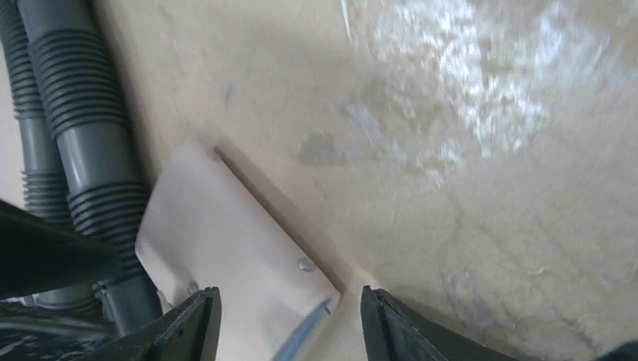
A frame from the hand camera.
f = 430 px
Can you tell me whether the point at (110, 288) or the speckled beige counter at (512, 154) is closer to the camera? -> the speckled beige counter at (512, 154)
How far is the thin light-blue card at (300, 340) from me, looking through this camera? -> about 168 millimeters
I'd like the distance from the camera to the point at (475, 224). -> about 134 millimeters
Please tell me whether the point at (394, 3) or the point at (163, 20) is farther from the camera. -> the point at (163, 20)
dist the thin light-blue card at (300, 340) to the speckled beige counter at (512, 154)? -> about 104 millimeters
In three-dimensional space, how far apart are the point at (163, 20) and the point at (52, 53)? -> about 75 millimeters
